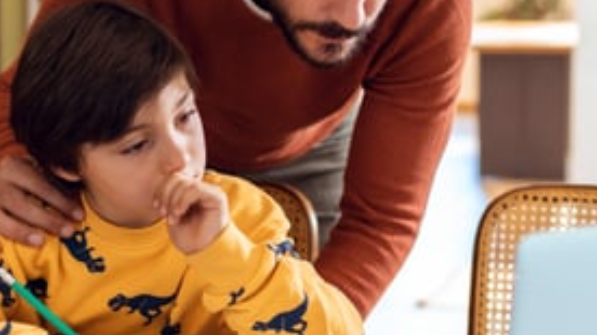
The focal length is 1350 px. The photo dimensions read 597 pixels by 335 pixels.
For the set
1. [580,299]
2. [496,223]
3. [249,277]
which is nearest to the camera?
[580,299]

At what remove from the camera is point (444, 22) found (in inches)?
68.0

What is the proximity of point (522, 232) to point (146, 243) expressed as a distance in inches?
20.4

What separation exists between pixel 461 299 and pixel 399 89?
2.91 m

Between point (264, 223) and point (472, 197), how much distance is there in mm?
4929

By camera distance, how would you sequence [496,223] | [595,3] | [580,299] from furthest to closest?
[595,3] → [496,223] → [580,299]

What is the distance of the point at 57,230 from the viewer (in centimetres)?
140

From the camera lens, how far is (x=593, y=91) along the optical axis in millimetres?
3412

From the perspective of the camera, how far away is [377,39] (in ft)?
5.66

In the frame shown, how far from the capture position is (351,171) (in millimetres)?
1752

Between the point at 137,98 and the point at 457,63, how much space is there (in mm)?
565

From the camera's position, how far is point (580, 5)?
3.40 metres

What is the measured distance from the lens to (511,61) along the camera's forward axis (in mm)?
6724

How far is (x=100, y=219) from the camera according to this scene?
1421 millimetres

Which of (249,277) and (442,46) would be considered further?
(442,46)

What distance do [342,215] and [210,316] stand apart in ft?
1.18

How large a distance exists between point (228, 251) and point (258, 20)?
49 cm

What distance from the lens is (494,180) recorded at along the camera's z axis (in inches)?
267

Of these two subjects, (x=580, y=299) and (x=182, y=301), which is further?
(x=182, y=301)

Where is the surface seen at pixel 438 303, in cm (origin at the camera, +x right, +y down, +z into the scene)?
(46, 45, 449)

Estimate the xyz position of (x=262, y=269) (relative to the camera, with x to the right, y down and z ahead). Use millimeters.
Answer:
(-35, 99, 1317)

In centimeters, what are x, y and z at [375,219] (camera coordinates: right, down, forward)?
(10, 7, 171)

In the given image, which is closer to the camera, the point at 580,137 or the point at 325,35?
the point at 325,35
